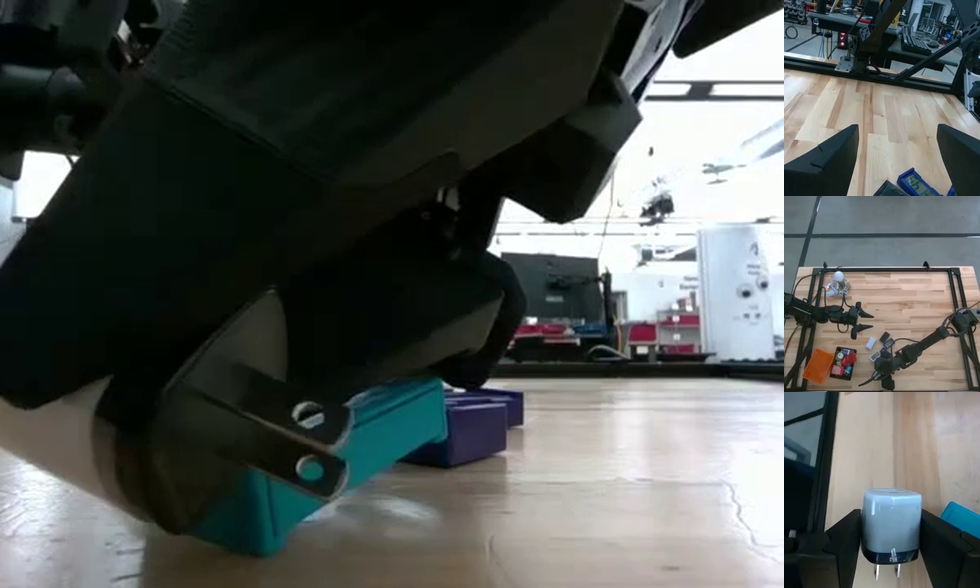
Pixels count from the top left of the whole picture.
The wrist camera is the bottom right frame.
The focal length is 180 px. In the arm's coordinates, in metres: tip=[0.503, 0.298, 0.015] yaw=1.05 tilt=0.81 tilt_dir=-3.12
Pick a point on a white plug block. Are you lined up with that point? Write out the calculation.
White plug block: pixel (892, 517)
Where the gripper would land if lowered straight down: (892, 518)
Error right in the image ~ 0.010 m
Error up in the image ~ -0.003 m
Image right, in the arm's axes = (cos(yaw), sin(yaw)) = (cos(1.05), sin(1.05)) = (0.498, 0.867)
Image up, in the arm's axes = (-sin(yaw), cos(yaw)) = (-0.867, 0.498)
Move = error right * image right + error up * image up = 0.010 * (0.498, 0.867) + (-0.003) * (-0.867, 0.498) = (0.008, 0.007) m
Goal = tip + move = (0.503, 0.298) + (0.008, 0.007) = (0.511, 0.305) m
Distance to move = sqrt(0.008**2 + 0.007**2) = 0.011 m
Lined up (within 0.02 m)? 0.011 < 0.02, so yes
